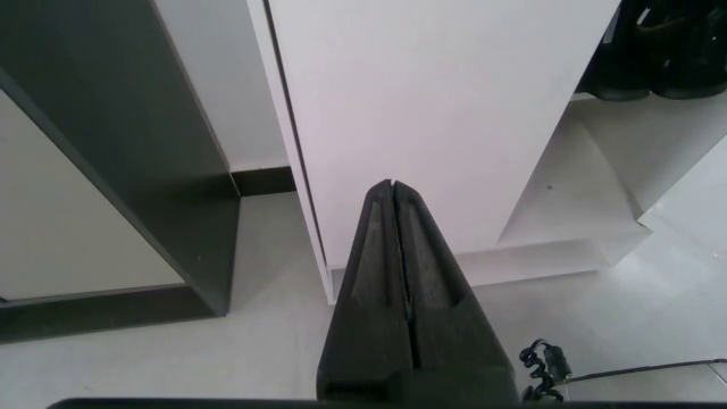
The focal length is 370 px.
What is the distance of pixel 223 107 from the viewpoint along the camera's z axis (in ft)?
2.00

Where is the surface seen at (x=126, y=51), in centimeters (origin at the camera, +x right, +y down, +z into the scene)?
(-26.0, -17.4, 40.7)

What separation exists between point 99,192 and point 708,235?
28.53 inches

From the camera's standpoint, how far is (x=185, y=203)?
1.707 feet

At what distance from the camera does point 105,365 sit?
1.933 feet

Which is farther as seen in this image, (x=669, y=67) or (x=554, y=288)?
(x=554, y=288)

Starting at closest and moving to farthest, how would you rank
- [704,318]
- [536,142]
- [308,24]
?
[308,24]
[536,142]
[704,318]

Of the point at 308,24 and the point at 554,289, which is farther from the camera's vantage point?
the point at 554,289

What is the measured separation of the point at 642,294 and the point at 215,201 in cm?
75.5

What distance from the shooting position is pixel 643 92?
1.334 feet

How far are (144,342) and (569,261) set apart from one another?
2.403 feet

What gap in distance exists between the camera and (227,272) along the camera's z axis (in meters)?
0.65

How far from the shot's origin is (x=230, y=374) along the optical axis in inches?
22.81

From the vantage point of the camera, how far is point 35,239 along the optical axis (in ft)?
1.30

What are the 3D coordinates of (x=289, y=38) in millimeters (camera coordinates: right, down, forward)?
(-52, -122, 263)

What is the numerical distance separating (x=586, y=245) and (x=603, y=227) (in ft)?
0.41

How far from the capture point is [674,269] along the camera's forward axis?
2.173 ft

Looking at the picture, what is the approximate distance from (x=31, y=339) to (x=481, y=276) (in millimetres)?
753

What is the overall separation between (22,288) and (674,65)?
0.83 m

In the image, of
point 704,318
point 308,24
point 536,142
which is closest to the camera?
point 308,24

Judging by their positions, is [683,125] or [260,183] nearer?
[683,125]

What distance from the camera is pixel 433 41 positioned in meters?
0.28

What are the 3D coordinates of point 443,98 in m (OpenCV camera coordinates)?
(0.070, -0.096, 0.320)
